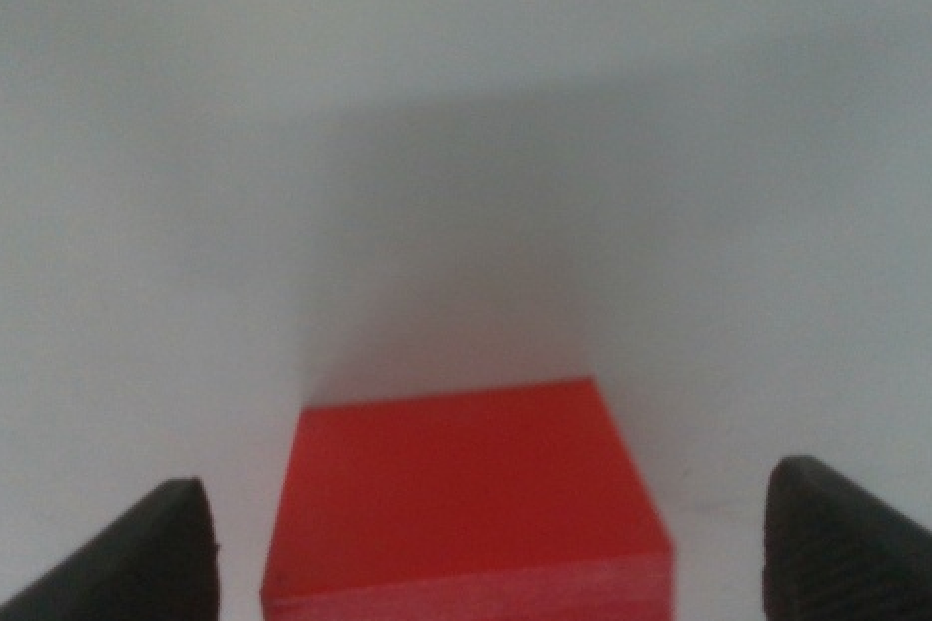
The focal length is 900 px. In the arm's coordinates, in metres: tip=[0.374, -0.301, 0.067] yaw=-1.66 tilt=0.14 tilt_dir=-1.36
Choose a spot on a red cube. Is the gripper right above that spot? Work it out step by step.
Red cube: pixel (464, 500)
Where the gripper would land: (500, 543)
Error right in the picture ≈ -0.005 m
Error up in the picture ≈ 0.006 m
Picture right, in the arm's axes = (cos(yaw), sin(yaw)) = (cos(-1.66), sin(-1.66)) = (-0.089, -0.996)
Picture up, in the arm's axes = (-sin(yaw), cos(yaw)) = (0.996, -0.089)
Move = error right × picture right + error up × picture up = -0.005 × (-0.089, -0.996) + 0.006 × (0.996, -0.089) = (0.006, 0.004) m
Target = tip + move = (0.374, -0.301) + (0.006, 0.004) = (0.380, -0.297) m
Distance to move = √(0.006² + 0.004²) = 0.007 m
Lined up (within 0.02 m)? 0.007 < 0.02, so yes
